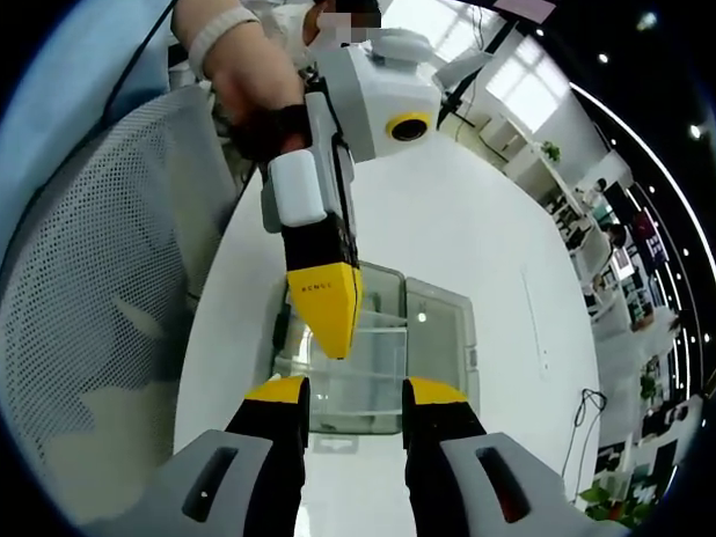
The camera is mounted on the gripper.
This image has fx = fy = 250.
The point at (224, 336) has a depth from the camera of 7.7 inches.
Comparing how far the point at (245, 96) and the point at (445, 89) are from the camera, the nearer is the point at (245, 96).
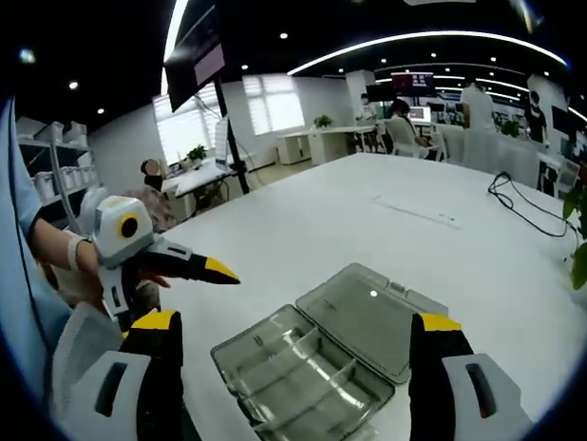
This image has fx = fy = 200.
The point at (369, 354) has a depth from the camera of 6.3 inches.
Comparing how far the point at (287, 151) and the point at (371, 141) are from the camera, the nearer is the point at (371, 141).
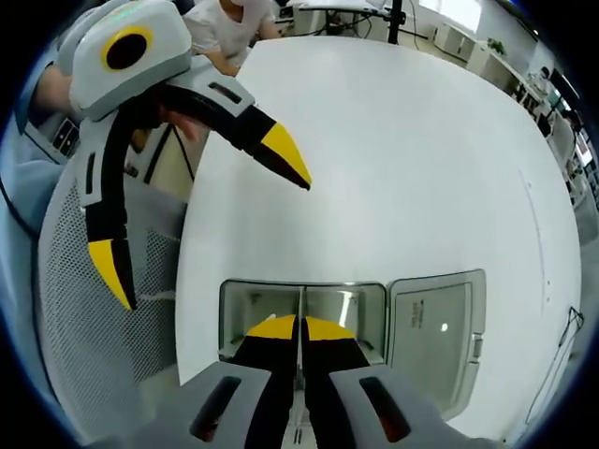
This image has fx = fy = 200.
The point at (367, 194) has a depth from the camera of 7.5 inches.
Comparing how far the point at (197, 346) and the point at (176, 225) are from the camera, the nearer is the point at (197, 346).
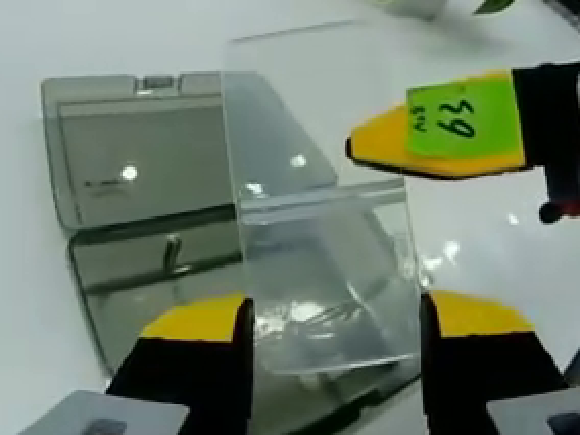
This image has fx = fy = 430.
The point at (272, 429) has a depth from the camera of 7.7 inches.
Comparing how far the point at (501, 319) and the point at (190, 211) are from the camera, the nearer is the point at (501, 319).
